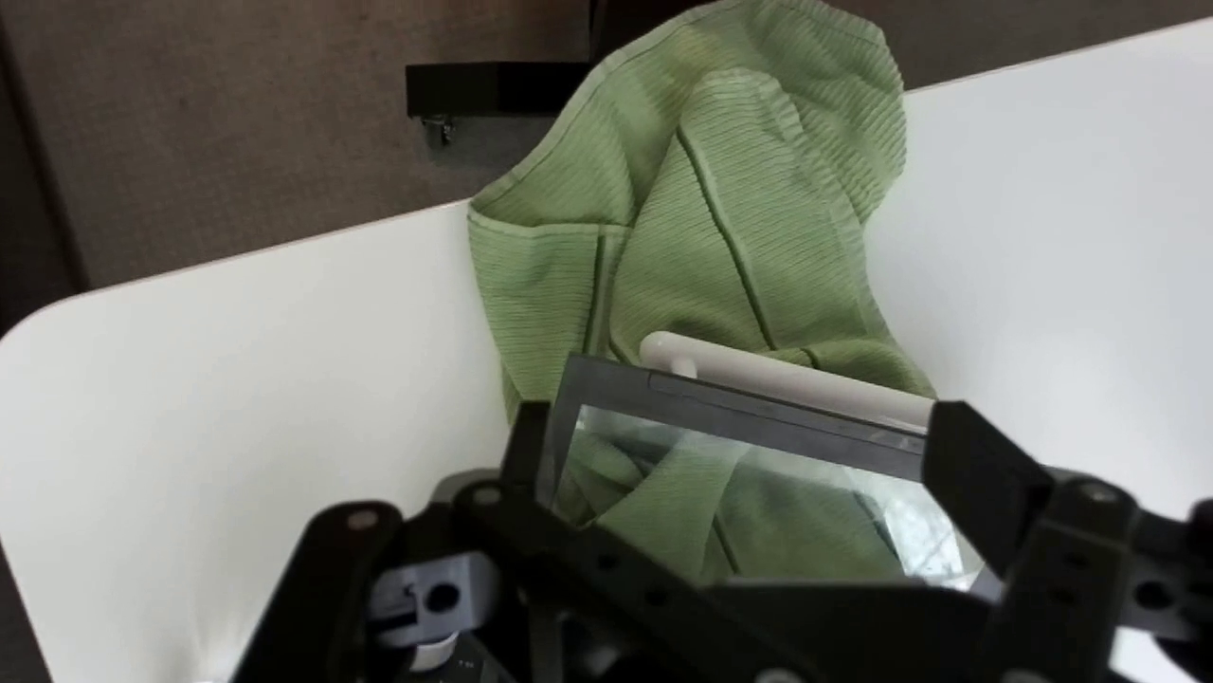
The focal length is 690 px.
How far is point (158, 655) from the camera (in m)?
0.412
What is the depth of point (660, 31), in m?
0.405
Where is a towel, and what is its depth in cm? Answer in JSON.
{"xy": [671, 221], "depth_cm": 38.3}
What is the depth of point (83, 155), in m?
1.089
